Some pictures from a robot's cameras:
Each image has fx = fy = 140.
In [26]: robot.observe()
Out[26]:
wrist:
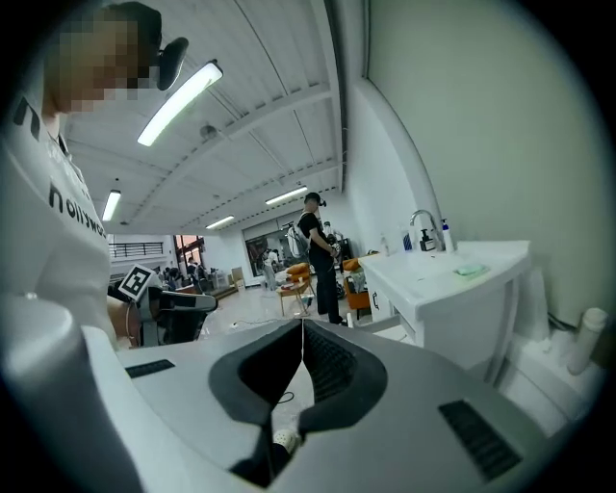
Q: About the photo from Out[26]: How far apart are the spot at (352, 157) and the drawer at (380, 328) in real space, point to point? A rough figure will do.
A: About 2.7 metres
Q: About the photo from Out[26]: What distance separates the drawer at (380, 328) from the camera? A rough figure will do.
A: About 0.6 metres
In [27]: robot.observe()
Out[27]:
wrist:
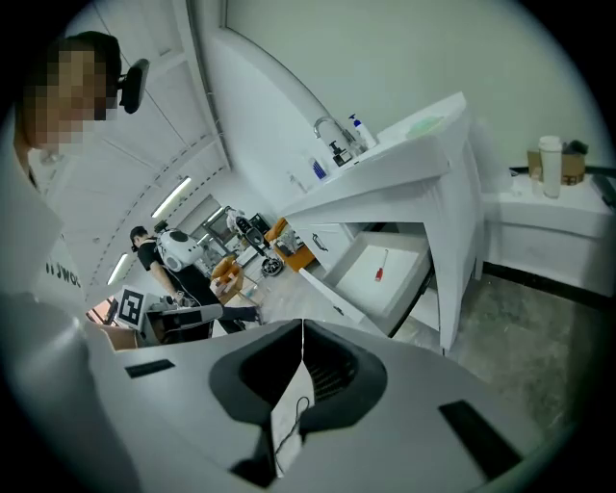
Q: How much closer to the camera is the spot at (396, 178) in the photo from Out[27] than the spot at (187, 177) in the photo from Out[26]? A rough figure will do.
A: 2.0 metres
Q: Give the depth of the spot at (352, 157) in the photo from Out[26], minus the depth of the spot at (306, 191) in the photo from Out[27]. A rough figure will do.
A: 1.4 metres
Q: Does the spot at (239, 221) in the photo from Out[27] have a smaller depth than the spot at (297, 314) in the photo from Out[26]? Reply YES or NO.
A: NO
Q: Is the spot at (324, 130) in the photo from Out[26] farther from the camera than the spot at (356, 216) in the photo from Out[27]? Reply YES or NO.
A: YES
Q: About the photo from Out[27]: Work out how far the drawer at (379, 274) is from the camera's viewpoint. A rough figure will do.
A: About 0.4 metres
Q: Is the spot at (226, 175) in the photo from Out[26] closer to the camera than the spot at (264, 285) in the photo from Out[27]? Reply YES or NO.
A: NO
